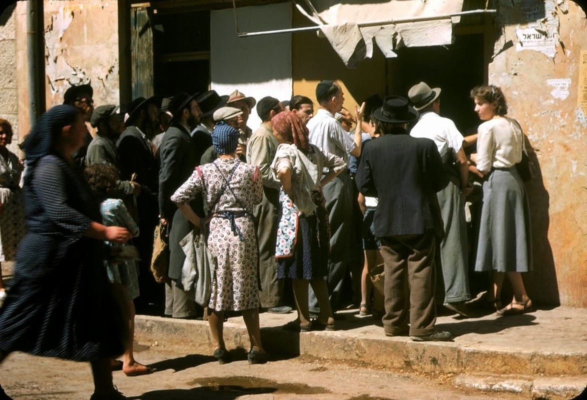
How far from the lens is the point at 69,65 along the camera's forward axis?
1120 centimetres

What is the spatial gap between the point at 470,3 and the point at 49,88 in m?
5.32

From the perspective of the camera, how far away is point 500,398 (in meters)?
6.30

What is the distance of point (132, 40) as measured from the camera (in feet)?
35.7

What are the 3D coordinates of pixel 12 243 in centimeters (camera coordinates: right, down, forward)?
(-290, 45, 983)

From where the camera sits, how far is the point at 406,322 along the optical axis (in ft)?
24.3

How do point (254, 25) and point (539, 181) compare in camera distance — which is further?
point (254, 25)

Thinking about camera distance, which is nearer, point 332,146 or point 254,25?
point 332,146

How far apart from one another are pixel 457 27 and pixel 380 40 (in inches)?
34.8

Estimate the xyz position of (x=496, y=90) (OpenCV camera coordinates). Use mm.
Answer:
(1767, -949, 8258)

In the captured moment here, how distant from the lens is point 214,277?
7.23 meters

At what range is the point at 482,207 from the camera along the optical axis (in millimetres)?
8320

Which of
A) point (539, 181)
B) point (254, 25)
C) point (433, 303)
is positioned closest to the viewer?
point (433, 303)

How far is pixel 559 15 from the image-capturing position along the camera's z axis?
8328mm

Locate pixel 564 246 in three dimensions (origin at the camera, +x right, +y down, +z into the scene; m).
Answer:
(2.41, 0.41, 8.43)

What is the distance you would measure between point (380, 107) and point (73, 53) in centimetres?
489

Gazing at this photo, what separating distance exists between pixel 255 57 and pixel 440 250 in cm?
330

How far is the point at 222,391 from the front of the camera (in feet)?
21.6

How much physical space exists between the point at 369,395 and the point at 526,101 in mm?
3459

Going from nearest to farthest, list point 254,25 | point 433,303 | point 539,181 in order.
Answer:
point 433,303 → point 539,181 → point 254,25

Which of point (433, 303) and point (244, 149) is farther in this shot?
point (244, 149)

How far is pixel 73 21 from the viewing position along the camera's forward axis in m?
11.1

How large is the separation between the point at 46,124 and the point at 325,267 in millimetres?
2865
